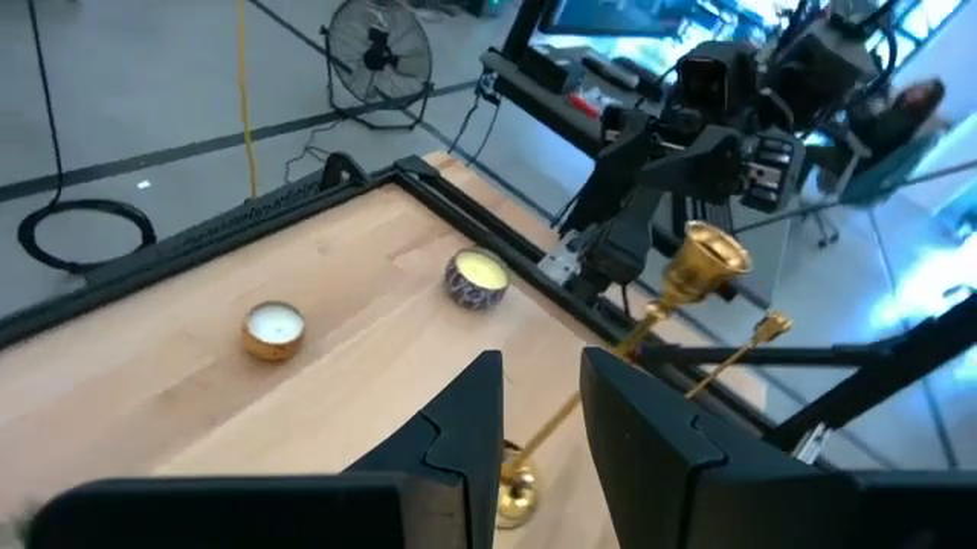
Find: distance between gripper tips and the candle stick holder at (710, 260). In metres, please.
The fingertips are 0.132 metres from the candle stick holder at (710, 260).
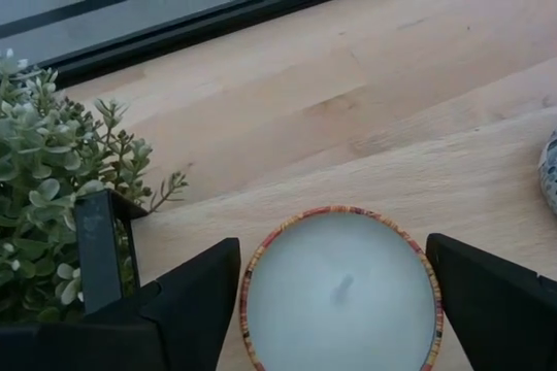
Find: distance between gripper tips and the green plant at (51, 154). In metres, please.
The fingertips are 0.106 metres from the green plant at (51, 154).
